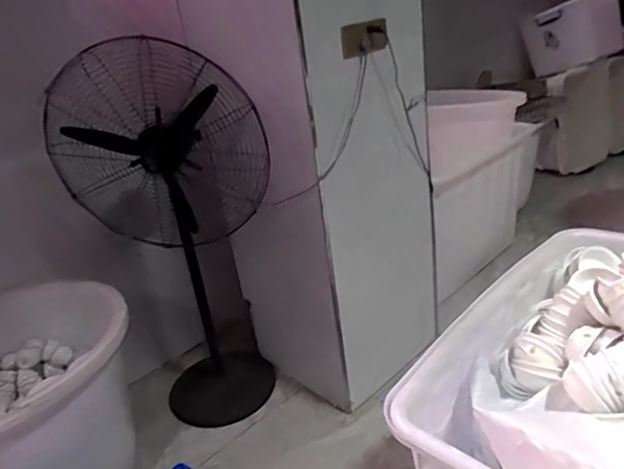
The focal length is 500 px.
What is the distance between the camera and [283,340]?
6.563ft

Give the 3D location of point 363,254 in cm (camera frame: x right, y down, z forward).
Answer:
(18.1, 7.1, 177.6)

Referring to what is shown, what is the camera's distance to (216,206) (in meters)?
1.627

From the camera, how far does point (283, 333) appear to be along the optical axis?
2000mm

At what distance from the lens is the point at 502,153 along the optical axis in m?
2.369

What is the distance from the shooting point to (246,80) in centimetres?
142.2

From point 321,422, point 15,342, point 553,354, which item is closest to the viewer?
point 553,354

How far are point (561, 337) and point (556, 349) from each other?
0.040m

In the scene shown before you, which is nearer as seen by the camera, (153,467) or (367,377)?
(153,467)

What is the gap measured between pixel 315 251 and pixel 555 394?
86.8 cm

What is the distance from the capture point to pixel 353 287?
1.810 metres

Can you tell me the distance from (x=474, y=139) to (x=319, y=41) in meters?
0.935

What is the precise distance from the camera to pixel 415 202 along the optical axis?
1.778 metres

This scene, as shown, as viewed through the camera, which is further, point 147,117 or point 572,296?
point 147,117

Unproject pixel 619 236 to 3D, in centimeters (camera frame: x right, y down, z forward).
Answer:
(89.1, 0.7, 145.0)

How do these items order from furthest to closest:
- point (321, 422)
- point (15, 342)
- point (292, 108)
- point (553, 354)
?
point (321, 422)
point (15, 342)
point (292, 108)
point (553, 354)

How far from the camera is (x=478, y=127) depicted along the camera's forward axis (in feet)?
6.993

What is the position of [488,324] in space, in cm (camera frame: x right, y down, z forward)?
(43.2, 21.9, 122.2)

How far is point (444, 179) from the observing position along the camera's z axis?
205.6 cm

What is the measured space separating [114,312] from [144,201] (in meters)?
0.407

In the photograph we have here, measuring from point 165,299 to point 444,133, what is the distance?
1.283m

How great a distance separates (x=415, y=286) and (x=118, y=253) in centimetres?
110.9
